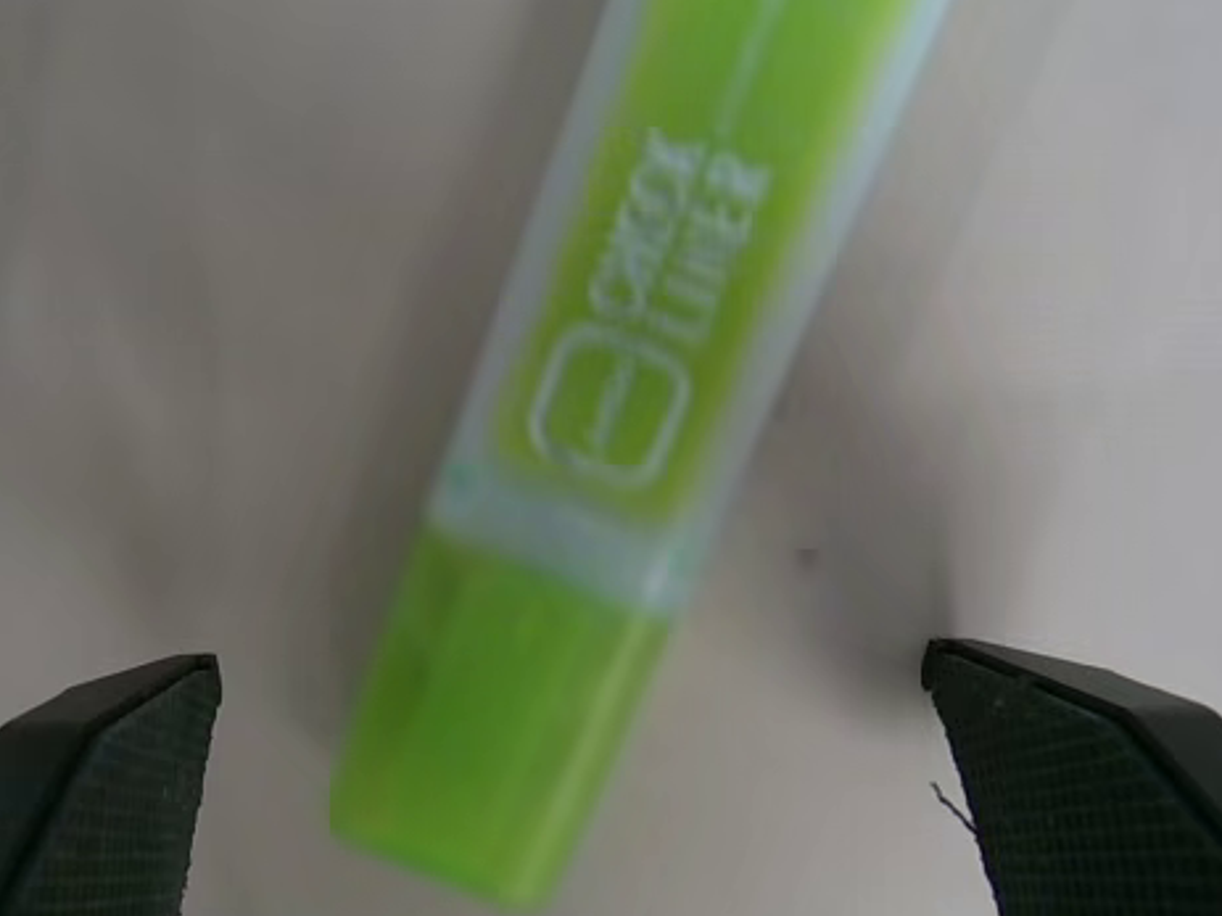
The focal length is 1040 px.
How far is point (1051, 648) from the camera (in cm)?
10.4
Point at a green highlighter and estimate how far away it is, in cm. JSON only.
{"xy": [748, 83], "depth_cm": 8.0}
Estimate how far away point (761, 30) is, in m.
0.079
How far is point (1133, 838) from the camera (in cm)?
7.0
